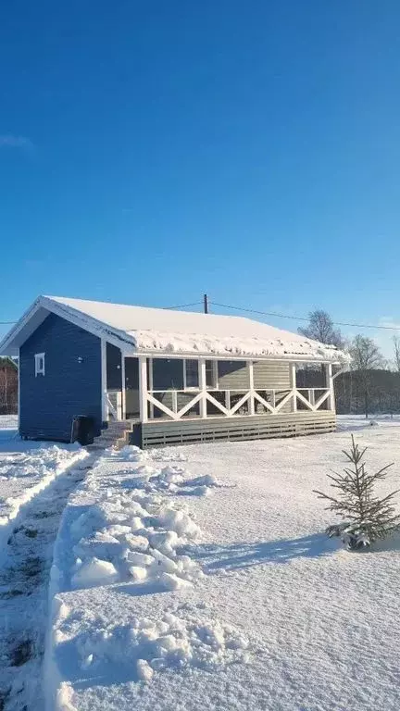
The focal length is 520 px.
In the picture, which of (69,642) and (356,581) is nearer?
(69,642)

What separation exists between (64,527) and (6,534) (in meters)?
0.73

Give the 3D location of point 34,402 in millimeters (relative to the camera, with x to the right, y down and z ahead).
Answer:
(-5724, 1619, 17938)

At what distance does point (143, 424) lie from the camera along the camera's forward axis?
44.3ft

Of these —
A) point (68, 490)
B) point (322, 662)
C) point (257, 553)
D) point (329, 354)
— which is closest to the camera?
point (322, 662)

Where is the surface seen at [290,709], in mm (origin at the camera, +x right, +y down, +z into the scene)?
(390, 1529, 2236)

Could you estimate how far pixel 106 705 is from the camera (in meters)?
2.38

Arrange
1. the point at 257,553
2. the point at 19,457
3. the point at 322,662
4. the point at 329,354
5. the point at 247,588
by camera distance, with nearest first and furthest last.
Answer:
the point at 322,662 → the point at 247,588 → the point at 257,553 → the point at 19,457 → the point at 329,354

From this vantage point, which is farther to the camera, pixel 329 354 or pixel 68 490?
pixel 329 354

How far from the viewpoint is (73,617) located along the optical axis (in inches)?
130

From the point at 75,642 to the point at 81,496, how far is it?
13.4 ft

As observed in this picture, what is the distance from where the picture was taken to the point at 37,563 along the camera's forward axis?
197 inches

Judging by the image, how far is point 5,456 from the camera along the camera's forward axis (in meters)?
12.6

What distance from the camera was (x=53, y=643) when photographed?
2971 mm

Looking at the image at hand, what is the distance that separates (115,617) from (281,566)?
1444 millimetres

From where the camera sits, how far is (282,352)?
16984 millimetres

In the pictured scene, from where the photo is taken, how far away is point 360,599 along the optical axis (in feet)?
11.1

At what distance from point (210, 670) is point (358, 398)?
38746 millimetres

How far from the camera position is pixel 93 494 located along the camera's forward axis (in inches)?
276

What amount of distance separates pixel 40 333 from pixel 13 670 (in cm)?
1563

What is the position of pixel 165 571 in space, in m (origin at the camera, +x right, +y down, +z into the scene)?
(-0.27, 1.69, 4.04)

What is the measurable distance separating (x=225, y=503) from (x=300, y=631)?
3273mm
